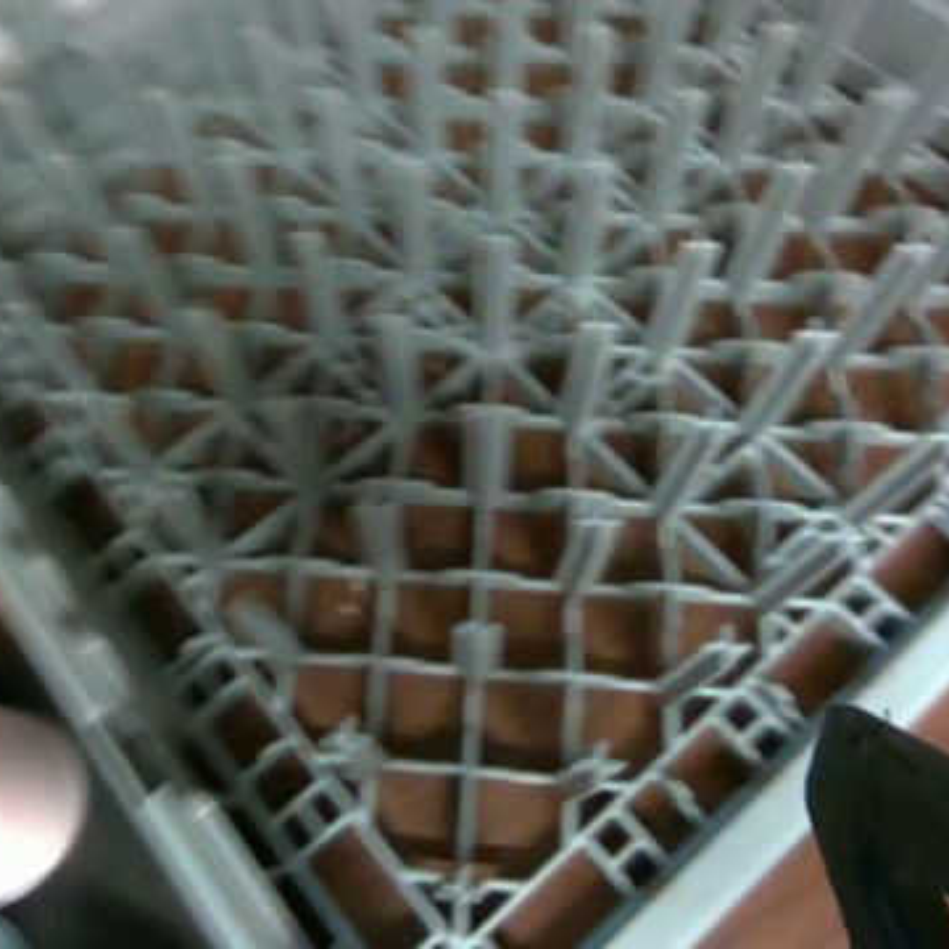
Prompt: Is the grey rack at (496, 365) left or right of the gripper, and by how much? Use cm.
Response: My estimate is 5.3 cm right.

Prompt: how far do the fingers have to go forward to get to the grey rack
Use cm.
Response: Estimated 30.4 cm.

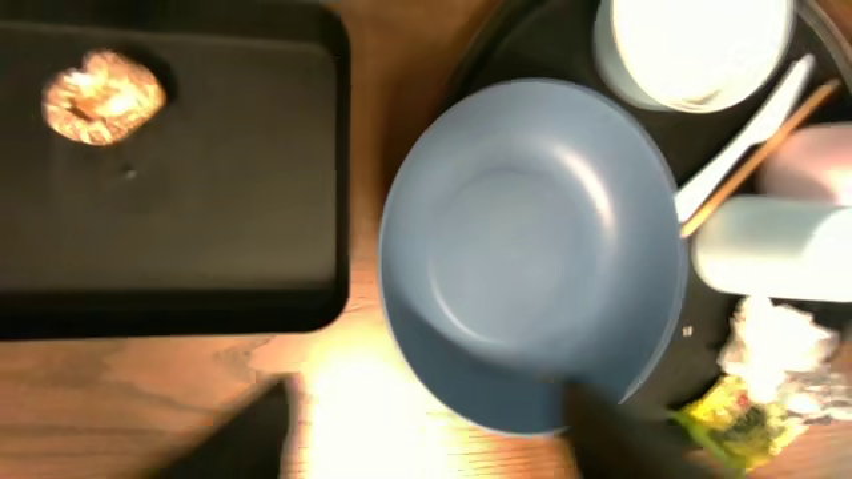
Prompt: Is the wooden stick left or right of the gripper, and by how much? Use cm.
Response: My estimate is 30.4 cm right.

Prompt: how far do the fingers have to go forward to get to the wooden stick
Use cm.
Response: Estimated 27.4 cm.

